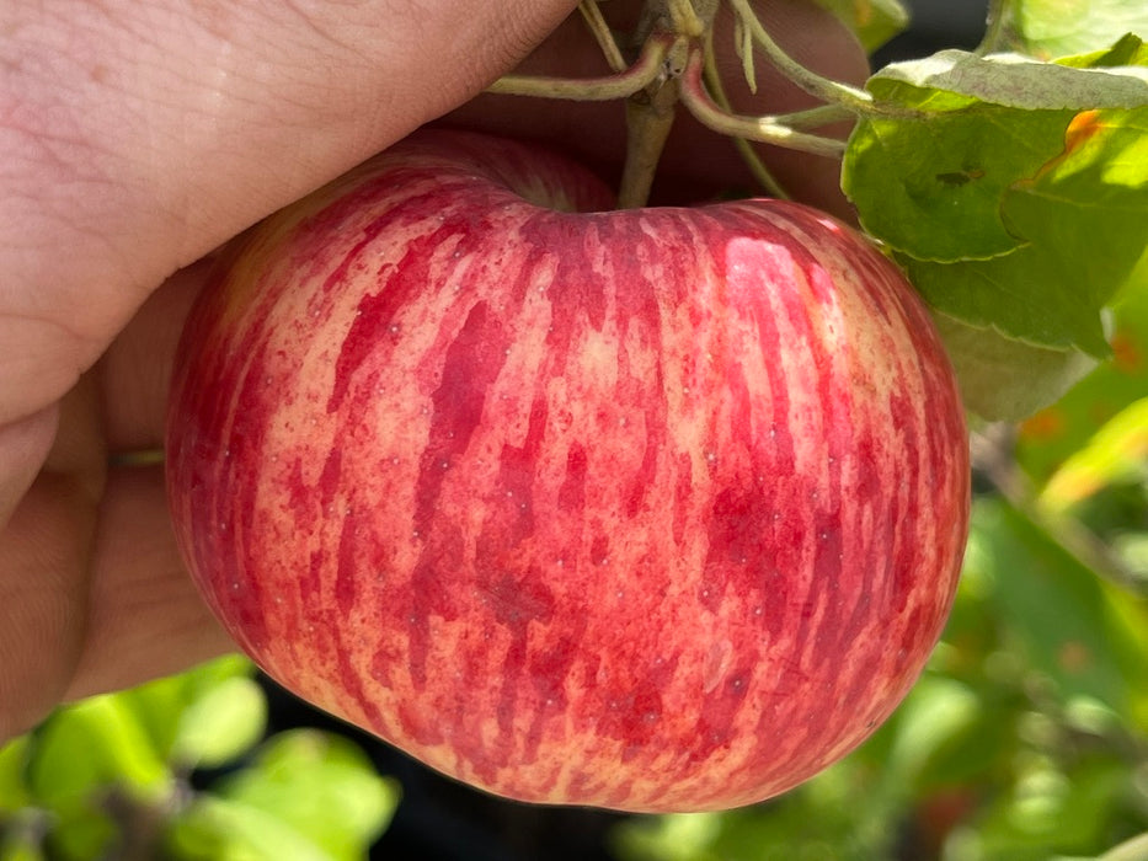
<question>width of the apple at pixel (574, 476)?
A: 7.7 cm
B: 4.2 cm</question>
<answer>A: 7.7 cm</answer>
<question>Could you estimate how far the apple at pixel (574, 476) is from the camera?
A: 4.2 cm
B: 39.9 cm
C: 18.9 cm
D: 8.9 cm</question>
<answer>C: 18.9 cm</answer>
